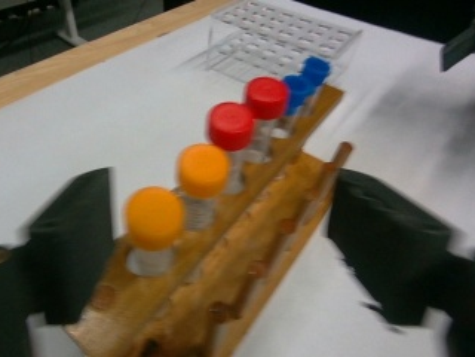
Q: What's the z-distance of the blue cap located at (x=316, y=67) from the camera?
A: 19.7 centimetres
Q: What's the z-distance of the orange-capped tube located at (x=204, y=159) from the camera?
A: 12.6 centimetres
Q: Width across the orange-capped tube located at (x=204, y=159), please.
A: 1.7 centimetres
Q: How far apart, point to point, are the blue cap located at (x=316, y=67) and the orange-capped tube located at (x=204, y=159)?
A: 11.8 centimetres
